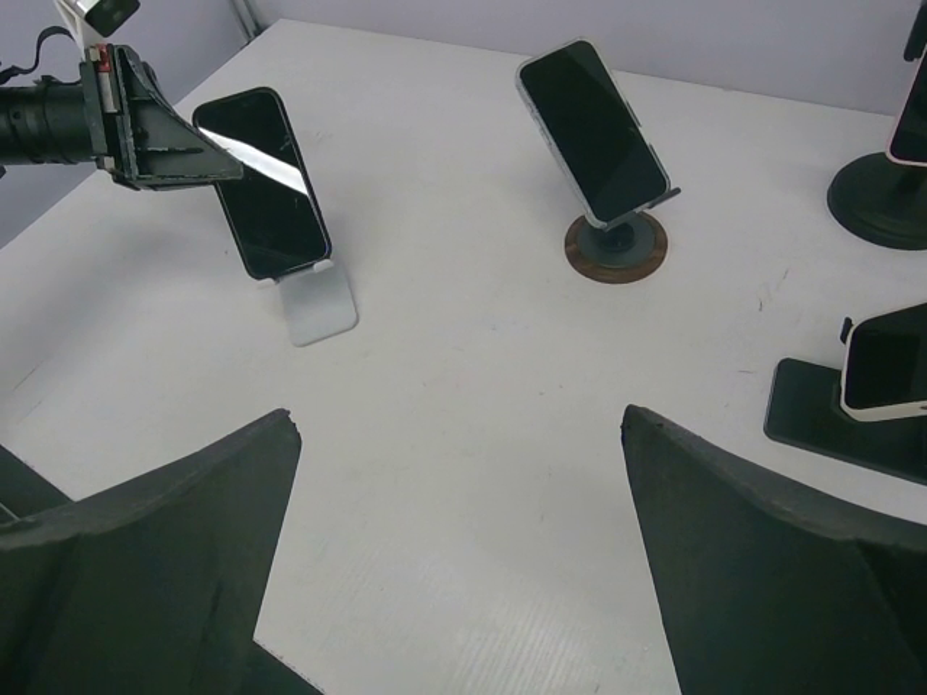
Tell me the x, y and z of the phone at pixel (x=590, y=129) as seen from the camera, in inches, with x forward, y left, z up. Answer: (17.9, -4.0, 7.2)
